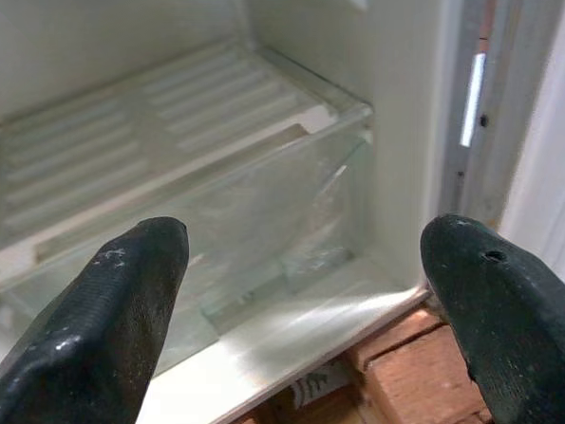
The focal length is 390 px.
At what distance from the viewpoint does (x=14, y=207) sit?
1.005 feet

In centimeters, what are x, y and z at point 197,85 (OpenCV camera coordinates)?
(-8.6, -12.8, 39.3)

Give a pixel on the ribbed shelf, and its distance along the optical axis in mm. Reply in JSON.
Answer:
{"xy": [160, 112], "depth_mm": 370}

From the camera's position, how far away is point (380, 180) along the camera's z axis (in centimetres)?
42.0

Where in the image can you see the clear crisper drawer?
(262,227)

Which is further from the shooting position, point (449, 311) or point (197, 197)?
point (197, 197)

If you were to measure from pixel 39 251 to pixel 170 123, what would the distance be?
0.15m

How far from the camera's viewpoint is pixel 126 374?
65 millimetres

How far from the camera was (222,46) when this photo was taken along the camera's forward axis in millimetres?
451

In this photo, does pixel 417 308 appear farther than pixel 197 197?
Yes

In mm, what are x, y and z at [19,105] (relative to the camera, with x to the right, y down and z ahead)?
(-299, -121, 439)

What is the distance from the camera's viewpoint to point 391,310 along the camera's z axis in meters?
0.46

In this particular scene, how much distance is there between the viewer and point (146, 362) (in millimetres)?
74

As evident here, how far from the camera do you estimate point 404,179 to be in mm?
381

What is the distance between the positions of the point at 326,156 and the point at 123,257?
0.33 metres

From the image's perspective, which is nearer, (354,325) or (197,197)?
(197,197)

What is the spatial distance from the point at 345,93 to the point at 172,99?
0.17m

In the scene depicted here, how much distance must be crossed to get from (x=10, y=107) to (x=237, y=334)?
1.203 feet

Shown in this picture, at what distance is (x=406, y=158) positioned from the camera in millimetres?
360
